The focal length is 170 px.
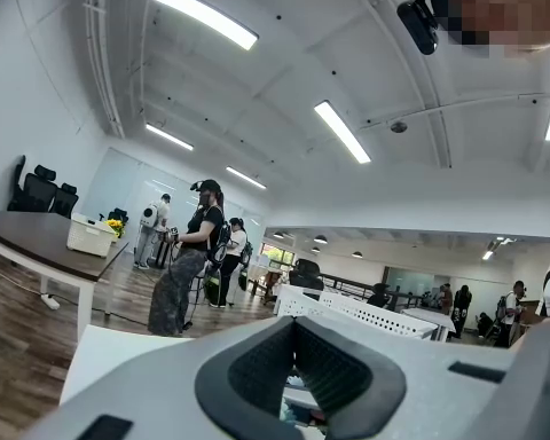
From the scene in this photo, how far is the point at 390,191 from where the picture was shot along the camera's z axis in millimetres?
3139

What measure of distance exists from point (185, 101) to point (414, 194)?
5.370m

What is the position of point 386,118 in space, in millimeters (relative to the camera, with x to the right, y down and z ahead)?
(1826, -1753, 2339)

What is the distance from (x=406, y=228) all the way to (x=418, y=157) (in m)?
1.482

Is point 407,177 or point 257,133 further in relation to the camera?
point 257,133

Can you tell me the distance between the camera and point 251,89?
2.838 m

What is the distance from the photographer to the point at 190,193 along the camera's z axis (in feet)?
16.321

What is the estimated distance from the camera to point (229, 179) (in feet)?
18.339

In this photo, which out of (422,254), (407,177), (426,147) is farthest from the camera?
(422,254)

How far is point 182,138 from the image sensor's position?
15.018 feet

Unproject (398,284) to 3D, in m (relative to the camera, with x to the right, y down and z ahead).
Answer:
(3.583, 1.878, 4.085)

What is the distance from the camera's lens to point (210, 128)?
4.169m

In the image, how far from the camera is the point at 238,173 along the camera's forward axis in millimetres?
4515

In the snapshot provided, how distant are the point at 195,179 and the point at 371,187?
484.7 cm

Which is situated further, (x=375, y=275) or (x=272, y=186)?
(x=272, y=186)

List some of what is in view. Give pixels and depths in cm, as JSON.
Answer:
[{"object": "basket", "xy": [376, 314], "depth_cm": 41.0}, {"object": "person", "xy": [187, 259], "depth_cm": 139.8}]

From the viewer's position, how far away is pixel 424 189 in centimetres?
256.8

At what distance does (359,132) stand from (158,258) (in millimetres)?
5259
